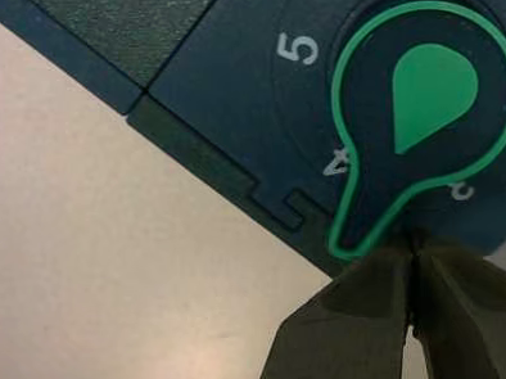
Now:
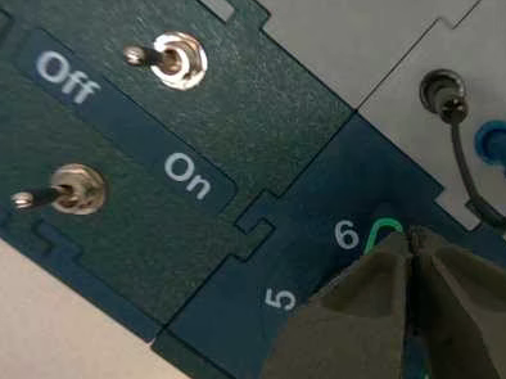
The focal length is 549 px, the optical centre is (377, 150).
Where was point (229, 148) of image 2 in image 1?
out of view
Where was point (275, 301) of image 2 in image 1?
[291, 51]
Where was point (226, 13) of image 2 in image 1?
out of view
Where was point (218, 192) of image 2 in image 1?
out of view
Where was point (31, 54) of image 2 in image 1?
out of view
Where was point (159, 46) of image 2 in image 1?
out of view
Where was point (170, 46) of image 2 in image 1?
out of view
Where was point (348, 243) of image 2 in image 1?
out of view
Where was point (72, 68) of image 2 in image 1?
out of view
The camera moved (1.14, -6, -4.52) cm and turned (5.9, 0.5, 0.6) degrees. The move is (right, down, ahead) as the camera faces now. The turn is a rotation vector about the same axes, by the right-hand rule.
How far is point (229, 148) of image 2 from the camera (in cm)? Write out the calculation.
In image 1: out of view, so can't triangulate
Depth ≈ 16.8 cm
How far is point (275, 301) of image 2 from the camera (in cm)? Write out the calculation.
In image 1: (291, 51)
Lens distortion: small
Without the rotation = (291, 51) rotated by (-5.9, -0.5, -0.6) degrees = (287, 109)
Disparity in y = 109 - 301 = -192 px
Pixels from centre = 109 - 150 = -41 px
Depth = (focal length · move down - pixels from centre · move ahead) / disparity = (549 · (-6) - (-41) · (-4.52)) / (-192) = (-3294 - 185.32) / (-192) = -3479.32 / (-192) = 18.1 cm
